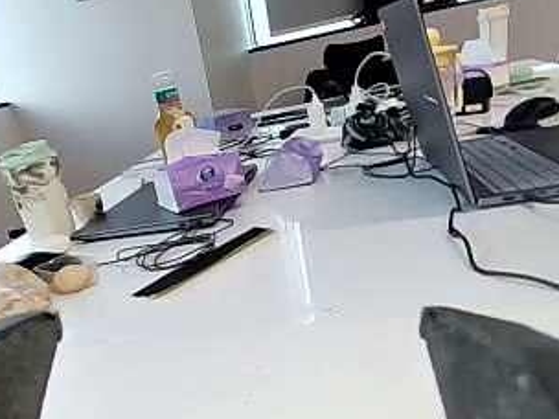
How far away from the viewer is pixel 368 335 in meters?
0.424

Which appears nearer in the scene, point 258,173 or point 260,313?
point 260,313

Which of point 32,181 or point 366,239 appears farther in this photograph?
point 32,181

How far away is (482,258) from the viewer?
0.524m

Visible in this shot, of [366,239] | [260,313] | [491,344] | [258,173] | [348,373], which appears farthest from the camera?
[258,173]

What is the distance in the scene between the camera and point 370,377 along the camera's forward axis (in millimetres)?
368

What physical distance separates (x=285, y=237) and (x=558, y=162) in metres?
0.364

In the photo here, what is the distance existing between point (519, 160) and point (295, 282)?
40.2cm

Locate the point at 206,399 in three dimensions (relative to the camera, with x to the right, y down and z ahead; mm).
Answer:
(-51, 133, 376)

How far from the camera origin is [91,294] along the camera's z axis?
625mm

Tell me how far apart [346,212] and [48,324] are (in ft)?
2.169

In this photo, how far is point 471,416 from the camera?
0.082 metres

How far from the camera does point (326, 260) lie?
593 millimetres

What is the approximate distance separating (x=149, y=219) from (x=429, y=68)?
0.441 meters

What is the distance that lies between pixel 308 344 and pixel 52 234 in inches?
21.91

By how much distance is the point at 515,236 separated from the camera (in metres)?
0.559

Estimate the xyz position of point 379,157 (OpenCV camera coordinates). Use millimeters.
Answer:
(174, -88, 1003)

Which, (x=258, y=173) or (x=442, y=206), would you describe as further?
(x=258, y=173)

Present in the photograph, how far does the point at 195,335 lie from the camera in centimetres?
47.7

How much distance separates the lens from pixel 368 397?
34.5 centimetres

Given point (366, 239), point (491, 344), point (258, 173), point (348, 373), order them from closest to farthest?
1. point (491, 344)
2. point (348, 373)
3. point (366, 239)
4. point (258, 173)

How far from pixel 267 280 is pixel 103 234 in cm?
36.1

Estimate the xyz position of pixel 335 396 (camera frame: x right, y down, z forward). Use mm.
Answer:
(37, 122, 353)
